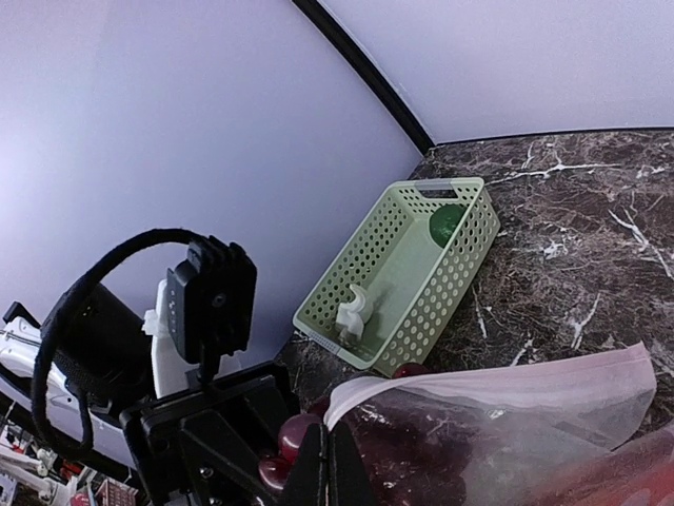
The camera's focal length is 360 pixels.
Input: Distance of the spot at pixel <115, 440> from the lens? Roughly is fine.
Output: 582 mm.
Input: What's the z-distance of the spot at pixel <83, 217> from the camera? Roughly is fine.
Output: 521 mm.
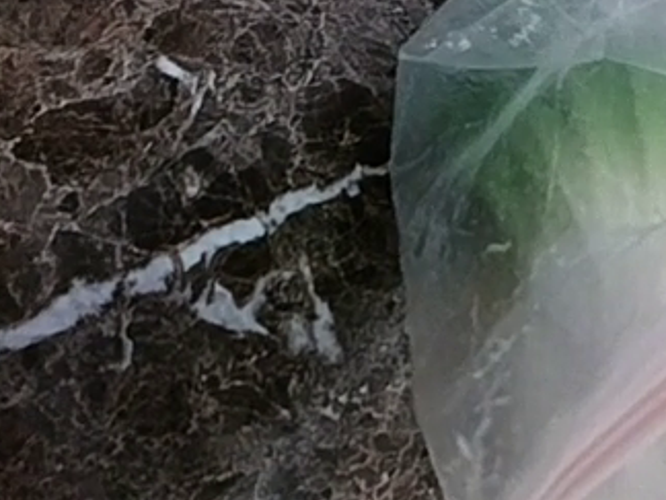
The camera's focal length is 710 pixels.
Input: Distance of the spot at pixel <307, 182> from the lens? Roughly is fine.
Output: 176 mm.
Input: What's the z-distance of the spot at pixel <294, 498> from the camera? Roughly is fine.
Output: 163 mm.
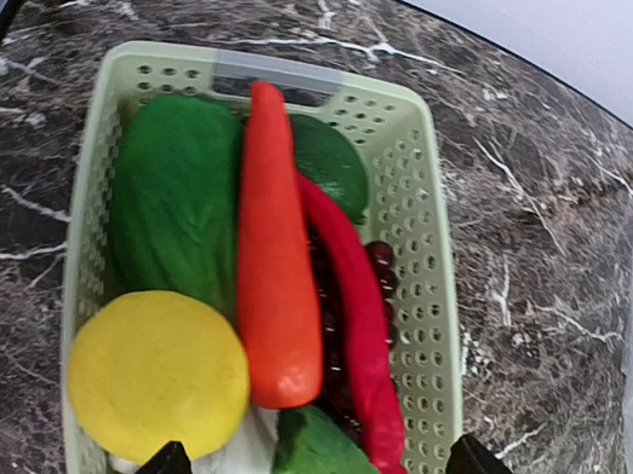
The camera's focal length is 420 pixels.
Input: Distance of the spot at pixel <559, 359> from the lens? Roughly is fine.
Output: 372 mm.
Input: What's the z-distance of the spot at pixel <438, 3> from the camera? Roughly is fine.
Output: 451 mm.
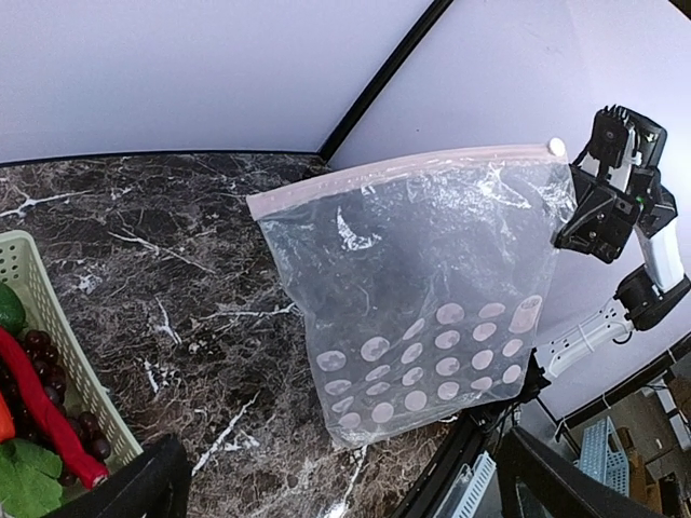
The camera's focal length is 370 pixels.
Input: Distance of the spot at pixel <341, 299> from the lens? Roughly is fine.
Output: 292 mm.
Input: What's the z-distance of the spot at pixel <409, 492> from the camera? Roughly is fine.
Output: 451 mm.
